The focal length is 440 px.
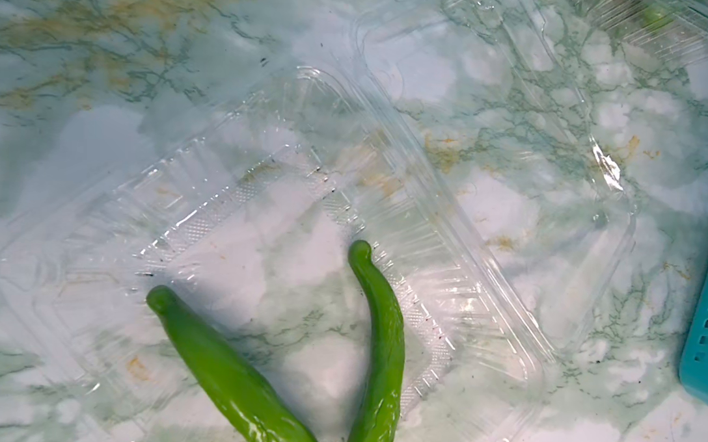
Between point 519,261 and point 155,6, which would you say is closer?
point 155,6

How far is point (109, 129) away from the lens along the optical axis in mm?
204

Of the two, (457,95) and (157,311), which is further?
(457,95)

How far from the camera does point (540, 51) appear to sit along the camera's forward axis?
0.836 feet

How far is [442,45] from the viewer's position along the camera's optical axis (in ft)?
0.790

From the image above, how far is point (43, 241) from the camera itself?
19.5 cm

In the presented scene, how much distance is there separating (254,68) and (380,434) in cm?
17.1

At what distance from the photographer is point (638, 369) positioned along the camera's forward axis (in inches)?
9.83

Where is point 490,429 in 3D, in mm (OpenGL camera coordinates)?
(77, -109, -226)

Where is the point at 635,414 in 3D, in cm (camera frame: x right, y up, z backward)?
(17.9, -11.5, -24.6)

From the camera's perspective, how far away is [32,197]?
0.644ft

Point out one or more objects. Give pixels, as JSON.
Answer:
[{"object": "opened clear container", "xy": [480, 321]}]

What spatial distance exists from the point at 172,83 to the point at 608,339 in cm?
27.0

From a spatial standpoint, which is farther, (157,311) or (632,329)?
(632,329)

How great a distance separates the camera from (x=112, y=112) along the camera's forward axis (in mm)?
205

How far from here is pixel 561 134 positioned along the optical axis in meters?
0.253

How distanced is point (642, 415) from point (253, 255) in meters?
0.253

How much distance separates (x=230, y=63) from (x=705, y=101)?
1.015ft
